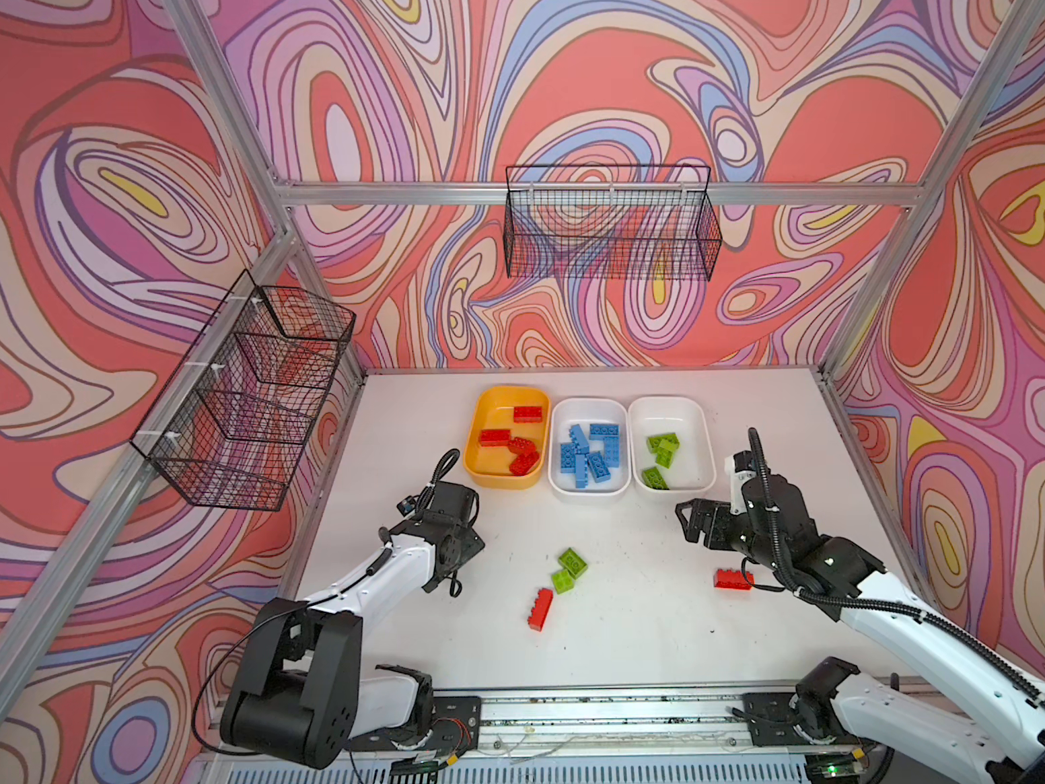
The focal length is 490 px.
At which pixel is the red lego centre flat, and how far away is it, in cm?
(525, 456), 103.5 cm
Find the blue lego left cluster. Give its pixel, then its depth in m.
(567, 453), 1.050 m
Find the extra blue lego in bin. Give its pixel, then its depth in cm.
(613, 445), 107.8 cm
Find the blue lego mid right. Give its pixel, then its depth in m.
(596, 431), 1.088 m
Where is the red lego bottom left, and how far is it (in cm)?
(541, 606), 84.2 cm
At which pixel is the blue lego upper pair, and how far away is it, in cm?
(579, 439), 107.8 cm
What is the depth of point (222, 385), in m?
0.752
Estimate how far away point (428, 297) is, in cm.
112.9
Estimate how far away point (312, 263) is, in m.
1.033
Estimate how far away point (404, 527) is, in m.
0.654
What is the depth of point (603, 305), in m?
1.157
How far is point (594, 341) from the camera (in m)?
1.236
